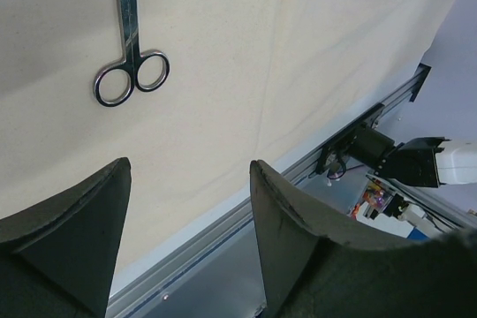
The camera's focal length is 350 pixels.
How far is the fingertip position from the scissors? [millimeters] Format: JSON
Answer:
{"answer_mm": 87}
